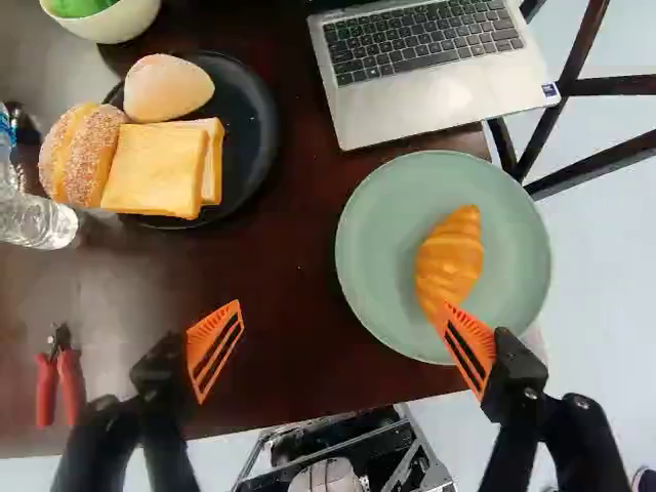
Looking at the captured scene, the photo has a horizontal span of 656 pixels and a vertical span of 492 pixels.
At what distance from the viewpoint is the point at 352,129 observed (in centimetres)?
31.4

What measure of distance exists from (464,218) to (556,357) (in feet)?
3.412

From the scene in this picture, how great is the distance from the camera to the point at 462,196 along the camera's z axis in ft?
0.989

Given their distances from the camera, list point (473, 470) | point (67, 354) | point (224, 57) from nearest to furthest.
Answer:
1. point (67, 354)
2. point (224, 57)
3. point (473, 470)

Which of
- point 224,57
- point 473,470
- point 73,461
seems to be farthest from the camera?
point 473,470

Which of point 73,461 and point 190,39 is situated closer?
point 73,461

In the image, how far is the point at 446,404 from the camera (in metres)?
0.904

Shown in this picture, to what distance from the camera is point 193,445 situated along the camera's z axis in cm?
90.0

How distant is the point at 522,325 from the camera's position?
27.0cm

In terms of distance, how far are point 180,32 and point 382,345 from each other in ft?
1.746

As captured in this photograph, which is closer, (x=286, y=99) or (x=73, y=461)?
(x=73, y=461)

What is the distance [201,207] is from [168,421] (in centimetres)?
27.0

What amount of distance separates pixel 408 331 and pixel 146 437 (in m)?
0.248

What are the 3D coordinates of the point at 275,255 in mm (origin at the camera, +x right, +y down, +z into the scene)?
(-77, -1, 304)

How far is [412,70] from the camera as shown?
32.4 centimetres

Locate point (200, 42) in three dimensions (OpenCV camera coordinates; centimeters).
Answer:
(-20.1, -31.5, 35.0)

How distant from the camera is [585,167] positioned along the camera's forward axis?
0.392 metres

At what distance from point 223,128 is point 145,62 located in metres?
0.105

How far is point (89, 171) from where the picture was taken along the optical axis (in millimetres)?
262

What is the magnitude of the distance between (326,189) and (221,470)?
3.721 ft

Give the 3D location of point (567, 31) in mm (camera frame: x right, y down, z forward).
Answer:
(1181, -1153, 1166)

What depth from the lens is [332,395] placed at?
280mm

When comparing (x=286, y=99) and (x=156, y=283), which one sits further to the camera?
(x=286, y=99)
